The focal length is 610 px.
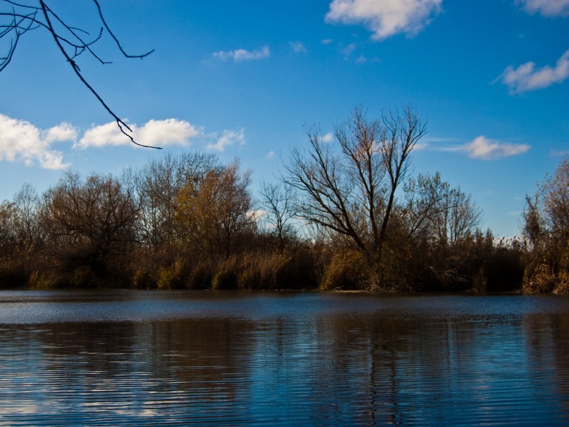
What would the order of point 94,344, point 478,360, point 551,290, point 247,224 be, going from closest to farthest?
point 478,360 < point 94,344 < point 551,290 < point 247,224

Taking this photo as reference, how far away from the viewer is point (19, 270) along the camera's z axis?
40262 millimetres

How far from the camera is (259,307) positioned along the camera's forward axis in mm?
19144

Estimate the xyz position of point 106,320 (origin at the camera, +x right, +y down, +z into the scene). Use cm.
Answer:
(-441, 264, 1510)

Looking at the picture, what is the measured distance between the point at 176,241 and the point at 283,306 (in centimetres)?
2786

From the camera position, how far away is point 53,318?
1549 cm

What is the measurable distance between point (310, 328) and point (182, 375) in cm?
587

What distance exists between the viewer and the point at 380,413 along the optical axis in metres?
5.14

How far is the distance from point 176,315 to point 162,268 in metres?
21.2

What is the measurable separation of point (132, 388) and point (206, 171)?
144 feet

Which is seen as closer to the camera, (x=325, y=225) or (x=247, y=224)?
(x=325, y=225)

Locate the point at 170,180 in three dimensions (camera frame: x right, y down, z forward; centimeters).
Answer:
(-1015, -290, 5424)

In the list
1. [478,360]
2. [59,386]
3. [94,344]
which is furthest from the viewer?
[94,344]

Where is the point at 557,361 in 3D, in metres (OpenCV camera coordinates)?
(3.41, 1.85, 7.71)

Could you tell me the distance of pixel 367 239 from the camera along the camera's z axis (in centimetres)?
3395

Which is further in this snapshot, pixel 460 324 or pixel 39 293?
pixel 39 293

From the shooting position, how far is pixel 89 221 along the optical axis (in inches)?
1601

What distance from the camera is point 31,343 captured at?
403 inches

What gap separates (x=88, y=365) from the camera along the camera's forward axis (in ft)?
25.7

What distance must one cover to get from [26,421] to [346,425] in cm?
257

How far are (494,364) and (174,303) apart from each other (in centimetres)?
1570

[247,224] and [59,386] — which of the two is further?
[247,224]

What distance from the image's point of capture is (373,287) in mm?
31336
